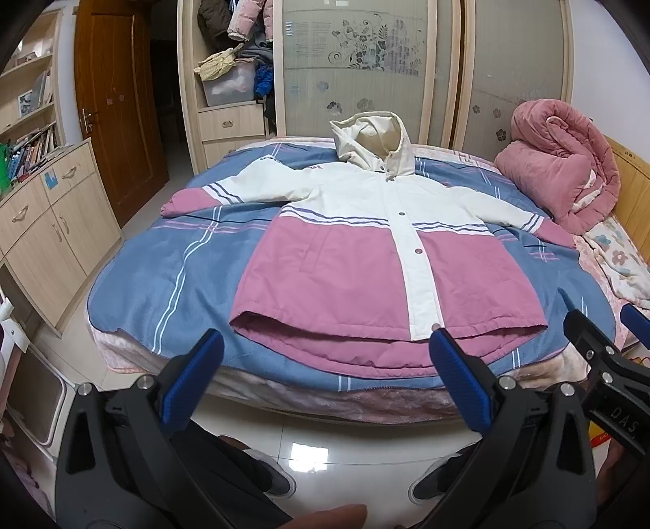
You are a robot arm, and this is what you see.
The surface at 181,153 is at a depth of 263.4 centimeters.
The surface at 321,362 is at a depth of 34.1 centimeters.
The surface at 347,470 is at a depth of 53.4 centimeters.
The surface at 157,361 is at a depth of 35.3 centimeters.
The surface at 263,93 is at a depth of 111.9 centimeters.
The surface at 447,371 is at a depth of 9.0 centimeters.
